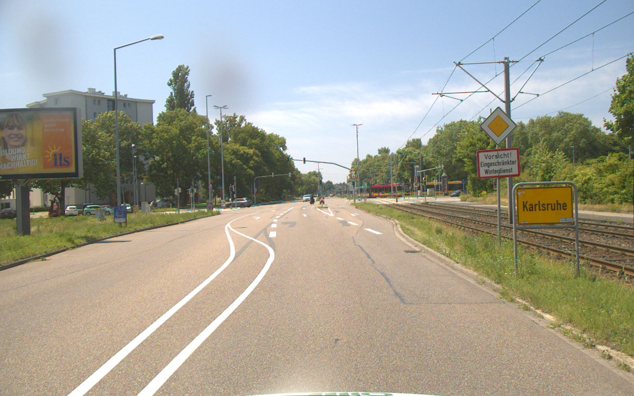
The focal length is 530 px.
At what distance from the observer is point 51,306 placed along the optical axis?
7.87m

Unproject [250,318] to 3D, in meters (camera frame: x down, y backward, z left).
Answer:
(1.46, -6.57, 0.89)

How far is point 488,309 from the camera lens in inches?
280

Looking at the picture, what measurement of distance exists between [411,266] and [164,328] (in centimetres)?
652

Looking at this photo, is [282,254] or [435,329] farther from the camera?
[282,254]

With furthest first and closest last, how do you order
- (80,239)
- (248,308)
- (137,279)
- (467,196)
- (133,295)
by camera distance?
(467,196) > (80,239) > (137,279) > (133,295) > (248,308)

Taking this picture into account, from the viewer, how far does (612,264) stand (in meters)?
10.7

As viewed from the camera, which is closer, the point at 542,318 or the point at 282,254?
the point at 542,318

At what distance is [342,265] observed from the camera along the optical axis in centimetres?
1171

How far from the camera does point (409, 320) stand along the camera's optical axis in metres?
6.50

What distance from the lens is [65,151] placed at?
2250 centimetres

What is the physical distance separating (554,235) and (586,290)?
10.8 meters

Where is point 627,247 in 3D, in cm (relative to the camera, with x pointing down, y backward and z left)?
(129, -1388, -796)

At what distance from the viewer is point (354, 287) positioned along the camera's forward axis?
903 centimetres

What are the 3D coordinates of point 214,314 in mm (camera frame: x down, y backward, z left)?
(1481, -6909, 1390)

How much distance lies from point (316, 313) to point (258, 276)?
354cm

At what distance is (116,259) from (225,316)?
363 inches

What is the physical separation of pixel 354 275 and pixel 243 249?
600 cm

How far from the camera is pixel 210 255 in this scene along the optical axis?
573 inches

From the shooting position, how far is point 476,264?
10.2m

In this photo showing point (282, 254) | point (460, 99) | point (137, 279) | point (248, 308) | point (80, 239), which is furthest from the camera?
point (460, 99)

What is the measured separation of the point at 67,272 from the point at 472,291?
9.12 metres

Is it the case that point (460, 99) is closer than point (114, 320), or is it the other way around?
point (114, 320)
